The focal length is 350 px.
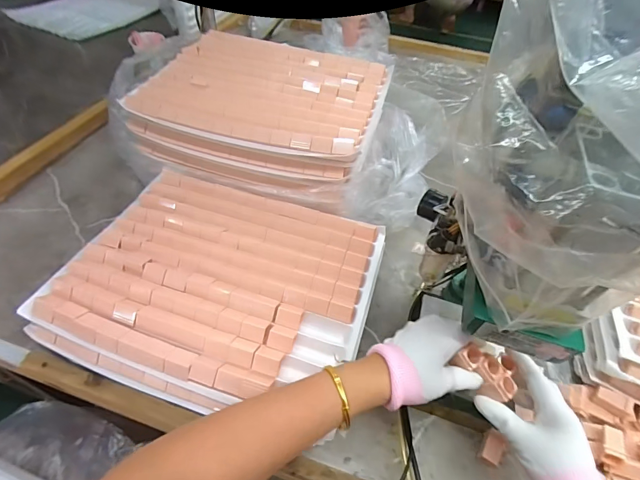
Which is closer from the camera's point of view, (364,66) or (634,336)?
(634,336)

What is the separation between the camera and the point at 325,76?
2.070 ft

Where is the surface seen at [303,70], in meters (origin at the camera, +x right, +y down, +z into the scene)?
(-0.029, -0.307, 0.638)

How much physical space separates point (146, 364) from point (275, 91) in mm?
444

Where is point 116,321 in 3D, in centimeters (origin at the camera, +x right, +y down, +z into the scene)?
(-24.1, 9.6, 41.7)

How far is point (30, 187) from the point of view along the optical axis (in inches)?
24.27

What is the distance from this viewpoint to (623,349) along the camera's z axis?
416 mm

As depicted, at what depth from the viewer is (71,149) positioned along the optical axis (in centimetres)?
67.7

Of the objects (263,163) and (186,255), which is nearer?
(186,255)

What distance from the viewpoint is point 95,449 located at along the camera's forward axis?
1.760 ft

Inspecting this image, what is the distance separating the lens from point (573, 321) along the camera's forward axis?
0.30 meters

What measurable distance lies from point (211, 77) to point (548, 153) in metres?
0.54

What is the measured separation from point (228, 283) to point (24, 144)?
51.9 cm

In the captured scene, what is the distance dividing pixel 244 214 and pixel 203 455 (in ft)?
1.15

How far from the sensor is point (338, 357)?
16.79 inches

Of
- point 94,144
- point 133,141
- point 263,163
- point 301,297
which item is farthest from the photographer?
point 94,144

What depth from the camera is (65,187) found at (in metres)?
0.64

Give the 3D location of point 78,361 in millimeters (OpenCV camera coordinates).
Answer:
(-287, 145, 418)

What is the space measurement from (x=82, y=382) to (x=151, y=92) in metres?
0.42

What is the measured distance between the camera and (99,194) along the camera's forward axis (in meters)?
0.65

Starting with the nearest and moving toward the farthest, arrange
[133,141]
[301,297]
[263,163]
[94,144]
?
[301,297]
[263,163]
[133,141]
[94,144]

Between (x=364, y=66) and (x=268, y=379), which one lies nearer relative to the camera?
(x=268, y=379)

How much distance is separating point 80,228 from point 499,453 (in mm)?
687
